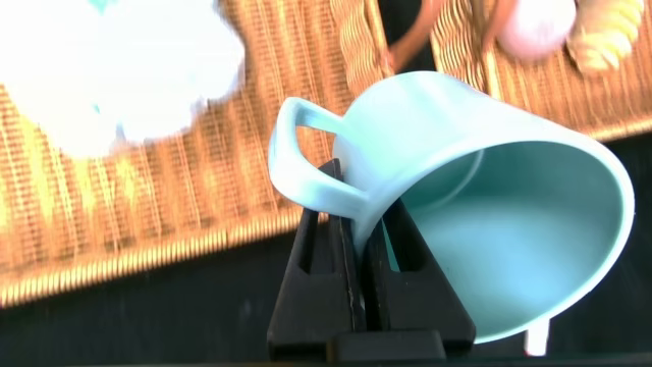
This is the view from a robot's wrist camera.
Tell which is farther away: point (281, 95) or the mug at (489, 204).
point (281, 95)
Say whether point (331, 205) is located less than 5 cm from the camera that shot this.
no
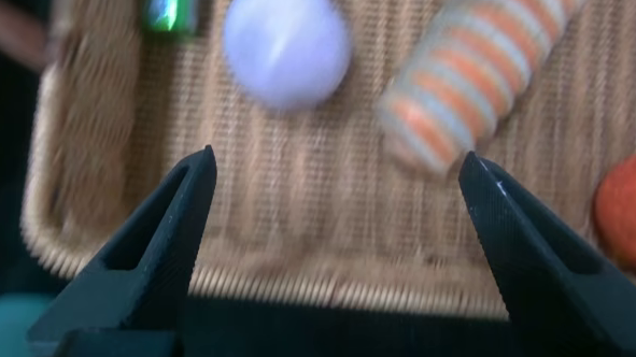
Tell which is farther away: the pale pink ball at (285, 43) or point (117, 260).
pale pink ball at (285, 43)
Say whether the striped orange roll at (476, 72) is located less than 30 cm from the camera that shot this.
yes
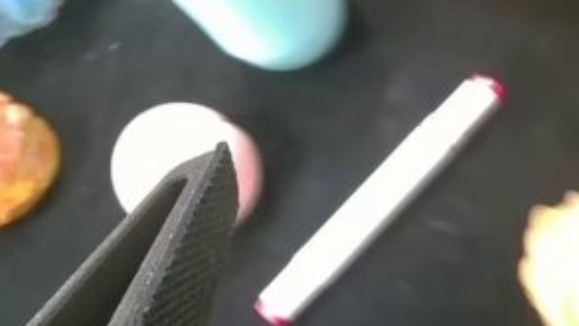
Tell which is farther away: point (417, 212) or point (101, 202).
point (101, 202)
Say whether point (253, 38) is located less than 72 cm from the camera that shot this.
yes
